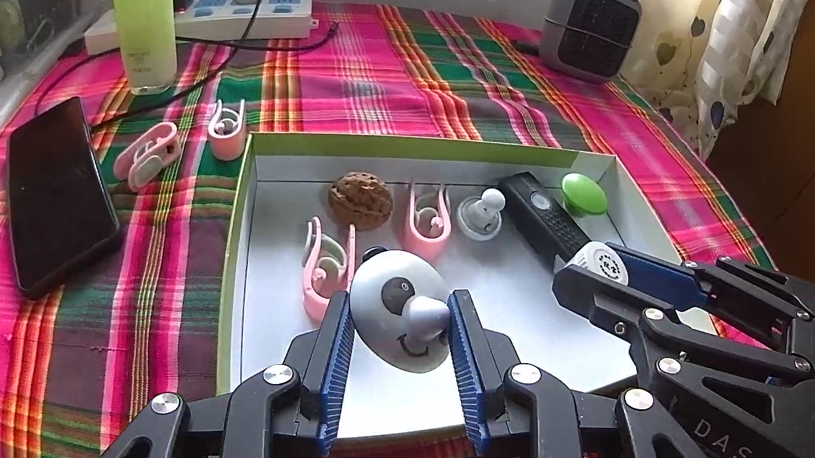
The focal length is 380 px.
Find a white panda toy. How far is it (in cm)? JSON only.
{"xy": [397, 296], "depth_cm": 11.3}
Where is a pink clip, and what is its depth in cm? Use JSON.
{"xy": [154, 151], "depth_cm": 18.7}
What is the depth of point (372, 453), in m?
0.12
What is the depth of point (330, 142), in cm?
19.4
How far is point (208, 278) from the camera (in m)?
0.16
